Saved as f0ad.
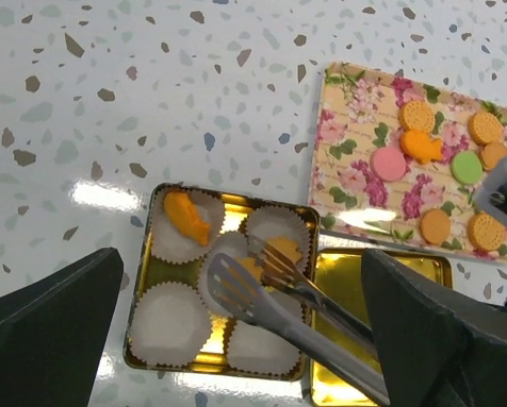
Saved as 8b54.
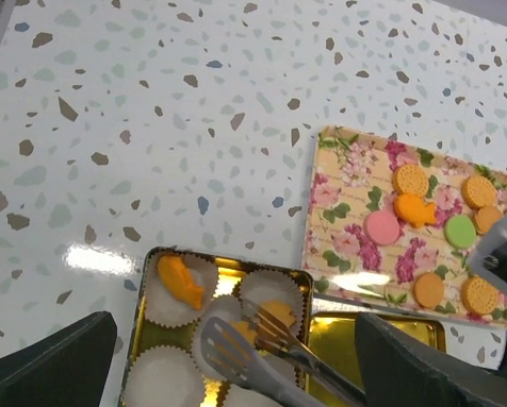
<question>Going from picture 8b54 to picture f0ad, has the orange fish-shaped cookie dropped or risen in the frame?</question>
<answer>risen</answer>
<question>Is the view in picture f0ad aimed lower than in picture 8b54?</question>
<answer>yes</answer>
